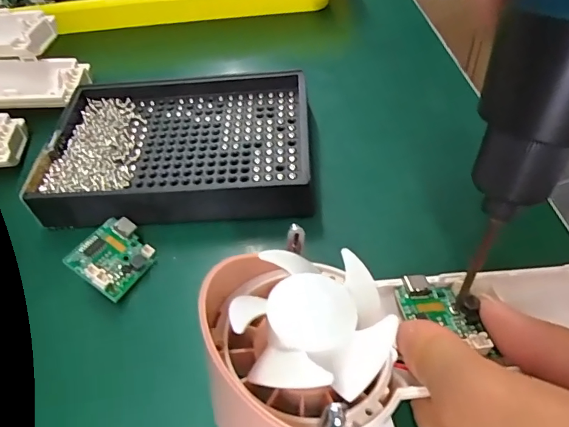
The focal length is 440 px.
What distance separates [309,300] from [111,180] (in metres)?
0.135

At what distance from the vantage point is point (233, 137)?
0.237 meters

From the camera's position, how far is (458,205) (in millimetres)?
213

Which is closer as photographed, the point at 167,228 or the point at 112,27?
the point at 167,228

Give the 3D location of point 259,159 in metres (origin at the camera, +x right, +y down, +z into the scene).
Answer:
(-0.013, -0.027, 0.225)

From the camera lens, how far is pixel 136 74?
33.5 cm

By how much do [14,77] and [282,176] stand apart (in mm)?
198

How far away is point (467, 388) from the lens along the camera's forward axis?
9.9 cm

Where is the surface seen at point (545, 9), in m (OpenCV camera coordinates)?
(0.055, -0.043, 0.092)

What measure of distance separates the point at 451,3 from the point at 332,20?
0.691 meters

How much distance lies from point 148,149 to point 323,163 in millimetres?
94

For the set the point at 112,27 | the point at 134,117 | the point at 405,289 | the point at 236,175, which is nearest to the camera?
the point at 405,289

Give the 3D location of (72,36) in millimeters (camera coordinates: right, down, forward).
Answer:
(-164, -137, 341)

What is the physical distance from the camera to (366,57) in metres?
0.303

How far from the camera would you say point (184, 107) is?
257 millimetres

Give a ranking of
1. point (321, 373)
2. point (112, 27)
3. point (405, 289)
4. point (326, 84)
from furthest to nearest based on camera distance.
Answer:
point (112, 27)
point (326, 84)
point (405, 289)
point (321, 373)

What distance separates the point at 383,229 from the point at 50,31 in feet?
0.802

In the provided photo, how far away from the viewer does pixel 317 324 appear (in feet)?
0.416

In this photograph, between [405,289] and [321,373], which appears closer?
[321,373]

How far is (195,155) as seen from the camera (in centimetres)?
23.1

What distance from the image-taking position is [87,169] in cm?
22.6

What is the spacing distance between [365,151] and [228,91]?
8.8cm

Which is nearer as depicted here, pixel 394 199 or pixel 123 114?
pixel 394 199
